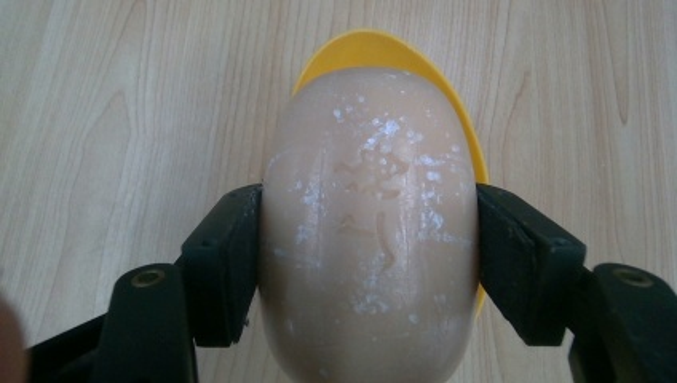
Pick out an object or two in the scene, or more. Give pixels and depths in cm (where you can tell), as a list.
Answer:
- smooth oval beige soap bar (371, 232): 7.0 cm
- yellow dish (384, 47)

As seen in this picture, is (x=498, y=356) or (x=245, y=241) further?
(x=498, y=356)

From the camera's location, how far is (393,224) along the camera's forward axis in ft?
0.229

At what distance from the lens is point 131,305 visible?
5.7 cm

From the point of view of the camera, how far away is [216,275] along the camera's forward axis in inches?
2.48

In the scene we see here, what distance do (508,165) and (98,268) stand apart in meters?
0.218

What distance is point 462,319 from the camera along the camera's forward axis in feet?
0.239

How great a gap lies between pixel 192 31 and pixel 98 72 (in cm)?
5.5

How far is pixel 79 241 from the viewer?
6.69 inches

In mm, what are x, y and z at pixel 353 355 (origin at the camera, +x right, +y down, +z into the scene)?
(3, 32, 67)

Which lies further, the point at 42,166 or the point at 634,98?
the point at 634,98

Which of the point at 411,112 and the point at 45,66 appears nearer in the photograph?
the point at 411,112

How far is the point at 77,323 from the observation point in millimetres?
163

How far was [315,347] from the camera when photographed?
68 mm

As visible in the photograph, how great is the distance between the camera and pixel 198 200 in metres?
0.177

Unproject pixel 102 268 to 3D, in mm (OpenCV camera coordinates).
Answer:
(-115, 38, 168)

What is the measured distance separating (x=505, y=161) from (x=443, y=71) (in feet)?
0.205

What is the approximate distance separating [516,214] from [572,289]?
1.7 cm
